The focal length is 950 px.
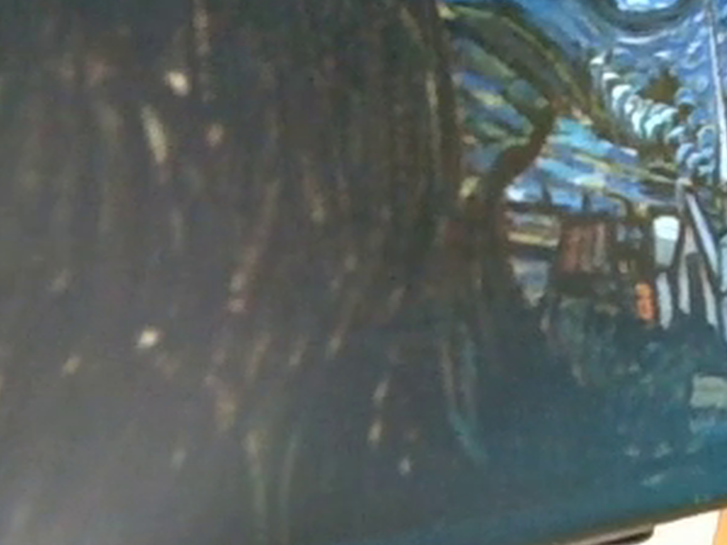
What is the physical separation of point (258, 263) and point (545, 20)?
0.03 meters

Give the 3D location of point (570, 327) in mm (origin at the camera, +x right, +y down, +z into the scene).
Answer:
(13, 3, 60)

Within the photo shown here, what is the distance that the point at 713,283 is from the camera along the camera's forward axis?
73 millimetres

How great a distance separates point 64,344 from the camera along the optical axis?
0.120 feet

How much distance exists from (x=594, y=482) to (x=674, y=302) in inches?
0.63

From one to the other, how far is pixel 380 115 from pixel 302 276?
0.01 m

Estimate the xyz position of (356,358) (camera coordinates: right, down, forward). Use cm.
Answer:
(0.0, 0.4, 4.7)

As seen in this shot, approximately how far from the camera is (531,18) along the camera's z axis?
2.36 inches

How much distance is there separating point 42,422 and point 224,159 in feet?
0.04

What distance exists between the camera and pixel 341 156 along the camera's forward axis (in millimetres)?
47

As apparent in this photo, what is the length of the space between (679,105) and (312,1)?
0.04 metres

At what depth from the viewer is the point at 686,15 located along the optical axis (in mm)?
75

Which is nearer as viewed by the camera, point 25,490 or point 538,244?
point 25,490

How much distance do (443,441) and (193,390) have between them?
16 millimetres

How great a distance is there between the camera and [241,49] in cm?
4.3

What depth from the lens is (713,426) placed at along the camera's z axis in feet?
0.23

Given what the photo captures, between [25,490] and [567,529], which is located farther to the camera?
[567,529]

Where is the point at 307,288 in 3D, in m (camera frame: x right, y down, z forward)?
(-0.003, 0.001, 0.045)

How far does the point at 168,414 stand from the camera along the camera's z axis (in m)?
0.04

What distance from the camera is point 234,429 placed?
4.2 cm

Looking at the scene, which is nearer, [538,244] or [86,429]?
[86,429]
